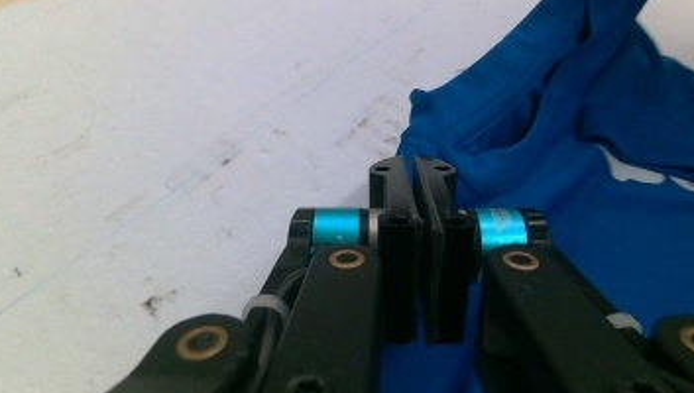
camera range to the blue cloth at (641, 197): 21 cm.
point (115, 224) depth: 20 cm.
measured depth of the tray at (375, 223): No tray in view.
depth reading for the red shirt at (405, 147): Red shirt not visible.
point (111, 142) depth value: 22 cm.
